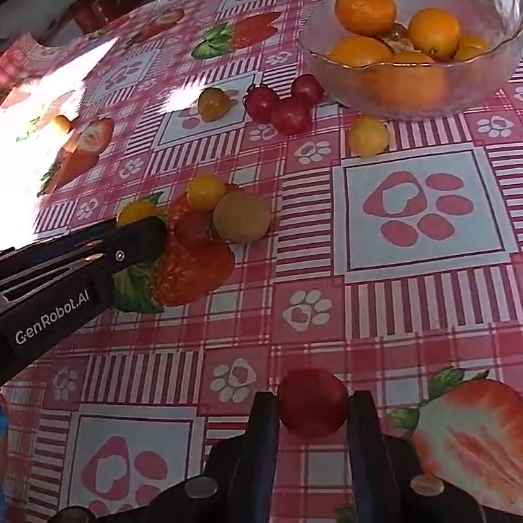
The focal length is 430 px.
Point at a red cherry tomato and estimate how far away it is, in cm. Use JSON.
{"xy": [312, 401], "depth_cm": 11.4}
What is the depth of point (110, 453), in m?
0.162
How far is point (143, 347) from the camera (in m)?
0.184
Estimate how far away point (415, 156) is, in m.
0.196
